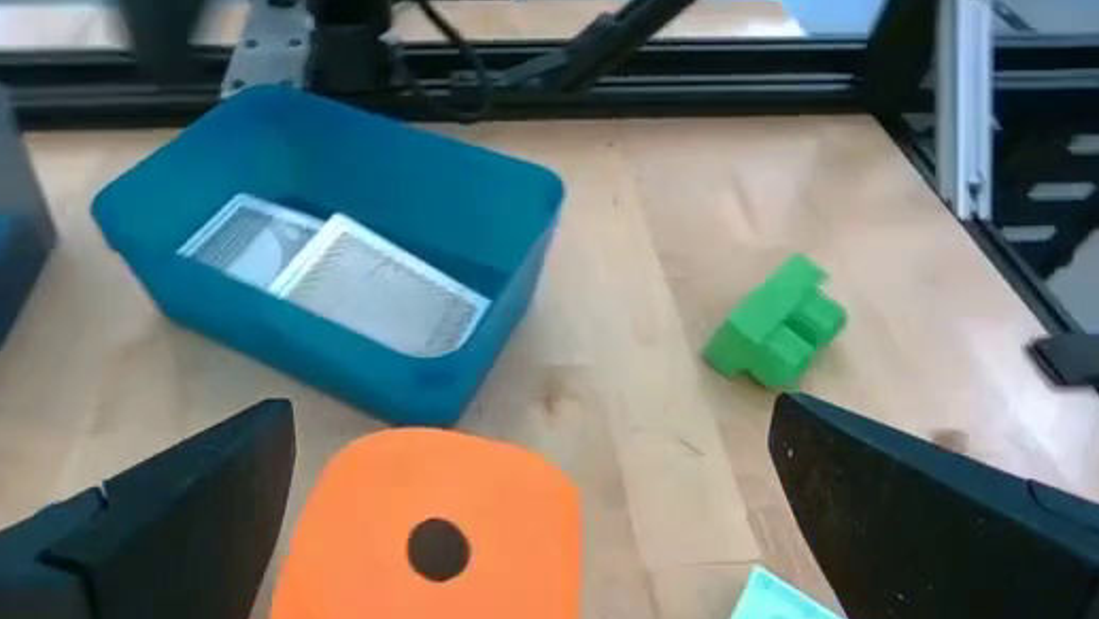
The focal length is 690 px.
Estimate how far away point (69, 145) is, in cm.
44.1
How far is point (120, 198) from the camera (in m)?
0.311
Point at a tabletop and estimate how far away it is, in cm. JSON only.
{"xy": [672, 228], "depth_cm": 39.4}
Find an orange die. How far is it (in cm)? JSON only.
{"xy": [426, 545], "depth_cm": 18.6}
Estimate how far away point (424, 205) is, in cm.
36.2
